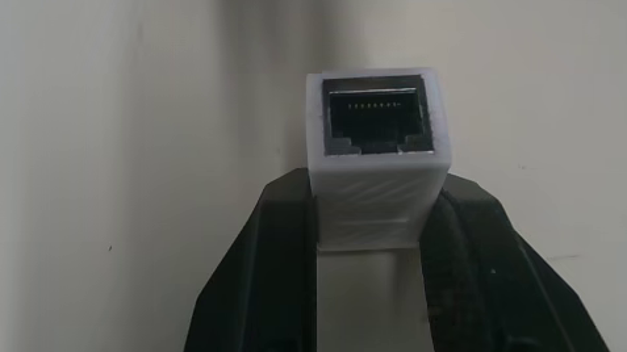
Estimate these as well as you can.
the small white coupler, width
In m, please.
0.021 metres
distance camera the small white coupler
A. 0.078 metres
B. 0.046 metres
A
